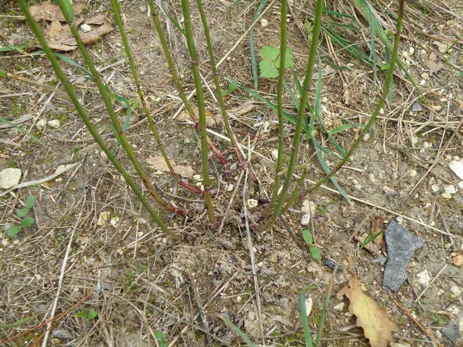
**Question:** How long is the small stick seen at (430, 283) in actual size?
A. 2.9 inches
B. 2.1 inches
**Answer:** B

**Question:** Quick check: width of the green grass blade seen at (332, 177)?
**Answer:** 0.2 inches.

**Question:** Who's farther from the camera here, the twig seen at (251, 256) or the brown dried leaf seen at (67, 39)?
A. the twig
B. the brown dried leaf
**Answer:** B

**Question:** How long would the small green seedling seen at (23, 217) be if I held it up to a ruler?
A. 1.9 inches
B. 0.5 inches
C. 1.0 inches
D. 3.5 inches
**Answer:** A

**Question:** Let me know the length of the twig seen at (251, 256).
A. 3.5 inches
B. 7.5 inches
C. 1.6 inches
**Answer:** B

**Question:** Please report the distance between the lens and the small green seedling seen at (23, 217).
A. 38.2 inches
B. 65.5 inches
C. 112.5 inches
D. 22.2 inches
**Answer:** D

